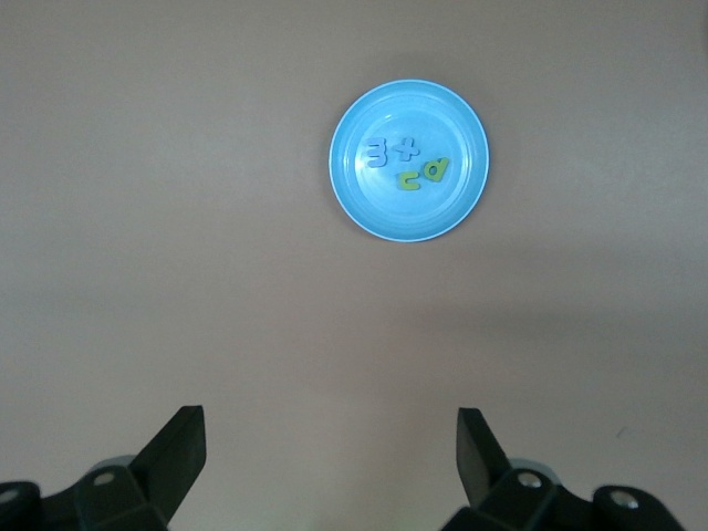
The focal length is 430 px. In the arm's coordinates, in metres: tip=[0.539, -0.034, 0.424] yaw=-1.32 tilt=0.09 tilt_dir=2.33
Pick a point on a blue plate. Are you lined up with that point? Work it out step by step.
Blue plate: at (356, 188)
Where the gripper would land: (374, 274)
Offset right in the image: about -0.022 m
Offset up in the image: about 0.116 m
Image right, in the arm's axes = (cos(yaw), sin(yaw)) = (cos(-1.32), sin(-1.32)) = (0.248, -0.969)
Image up, in the arm's axes = (-sin(yaw), cos(yaw)) = (0.969, 0.248)
Move = offset right * image right + offset up * image up = -0.022 * (0.248, -0.969) + 0.116 * (0.969, 0.248) = (0.107, 0.050) m
New position = tip + move = (0.539, -0.034) + (0.107, 0.050) = (0.646, 0.016) m
Length of the move = sqrt(0.107^2 + 0.050^2) = 0.118 m
Lined up (within 0.02 m)? 0.118 >= 0.02, so no
